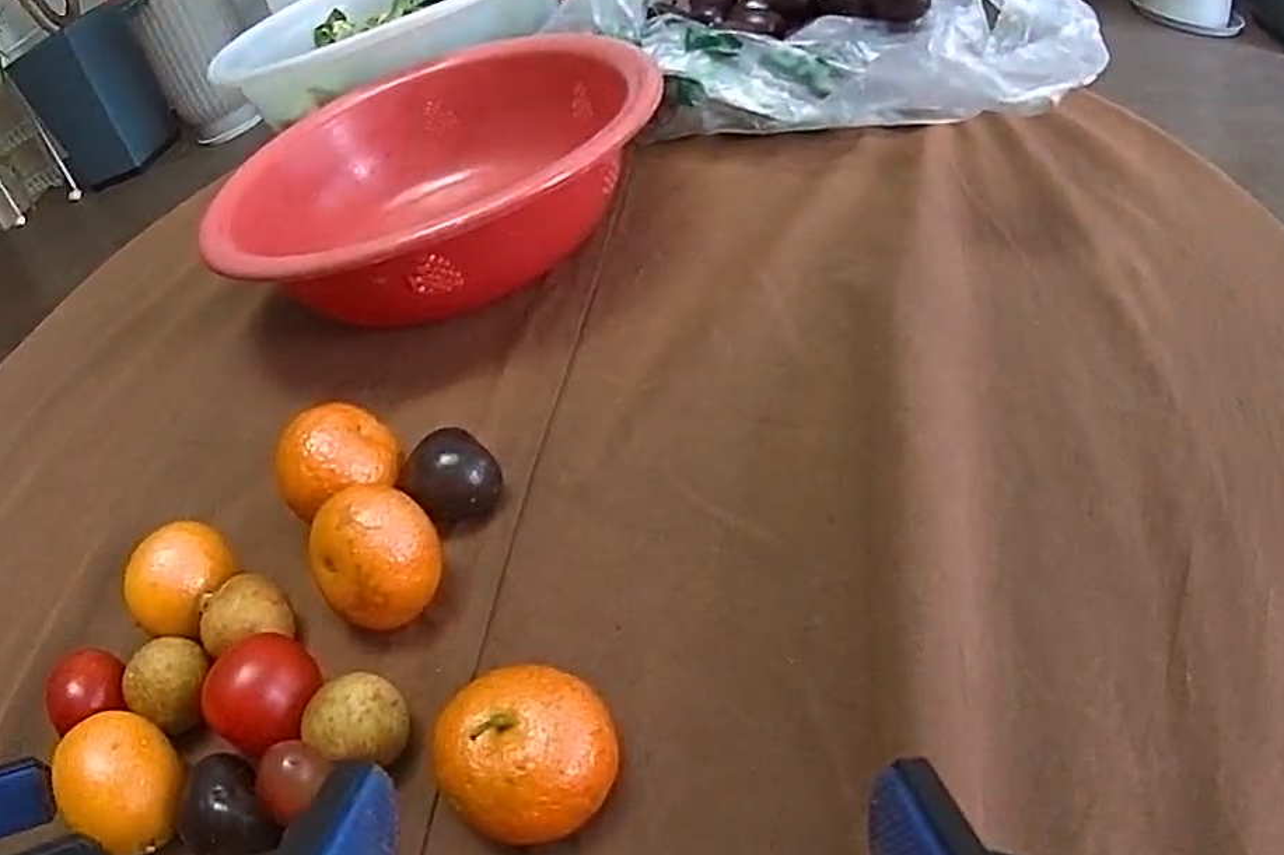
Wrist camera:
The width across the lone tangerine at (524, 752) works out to 0.040 meters.
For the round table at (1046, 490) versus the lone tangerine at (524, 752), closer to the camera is the lone tangerine.
